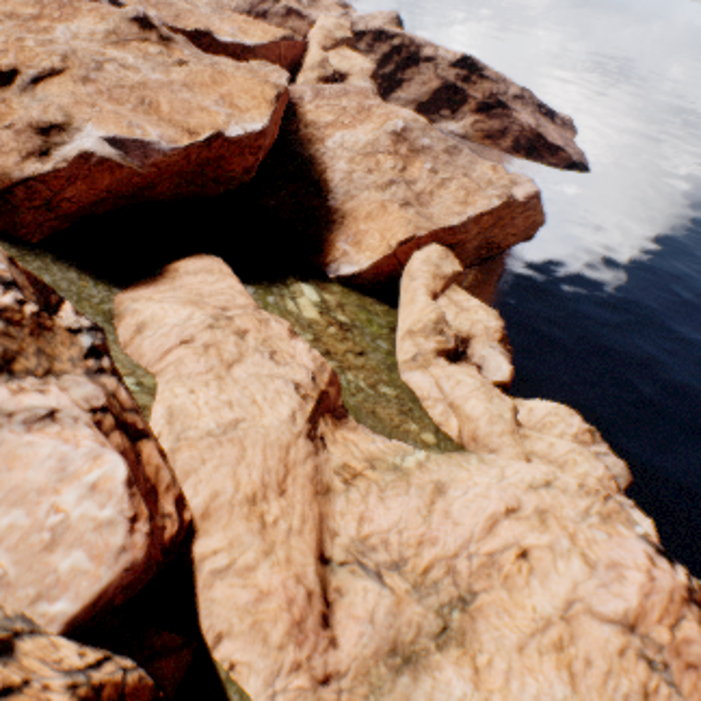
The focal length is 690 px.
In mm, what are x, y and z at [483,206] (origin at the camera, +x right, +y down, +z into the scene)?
(10698, -12028, 57099)

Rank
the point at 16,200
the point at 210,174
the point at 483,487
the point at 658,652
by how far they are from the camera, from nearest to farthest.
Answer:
the point at 658,652 < the point at 483,487 < the point at 16,200 < the point at 210,174

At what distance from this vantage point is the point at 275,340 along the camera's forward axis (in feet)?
111

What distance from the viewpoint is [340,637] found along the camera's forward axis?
2531 cm

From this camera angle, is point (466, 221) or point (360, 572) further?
point (466, 221)

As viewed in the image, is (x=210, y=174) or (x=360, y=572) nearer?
(x=360, y=572)

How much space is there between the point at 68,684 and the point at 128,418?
9.32 metres

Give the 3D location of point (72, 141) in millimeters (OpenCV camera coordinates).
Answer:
(-15974, -11900, 36738)

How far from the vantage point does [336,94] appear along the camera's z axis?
69.3 metres

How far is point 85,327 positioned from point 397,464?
1436 centimetres

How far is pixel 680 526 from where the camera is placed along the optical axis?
148ft

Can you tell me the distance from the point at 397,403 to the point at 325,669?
18878mm

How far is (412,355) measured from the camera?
45263 millimetres

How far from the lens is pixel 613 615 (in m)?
26.7

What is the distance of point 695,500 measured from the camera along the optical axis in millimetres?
47151

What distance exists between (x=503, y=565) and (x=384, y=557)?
419 centimetres

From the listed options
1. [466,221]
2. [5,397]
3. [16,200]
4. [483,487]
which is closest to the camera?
[5,397]

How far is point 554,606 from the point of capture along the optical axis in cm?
2678

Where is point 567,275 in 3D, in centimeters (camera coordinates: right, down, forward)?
(1980, -743, 6691)

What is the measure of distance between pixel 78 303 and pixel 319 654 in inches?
770

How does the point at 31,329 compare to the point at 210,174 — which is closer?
the point at 31,329

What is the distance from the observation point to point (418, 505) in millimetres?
29453

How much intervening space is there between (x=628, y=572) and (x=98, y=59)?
45.7m
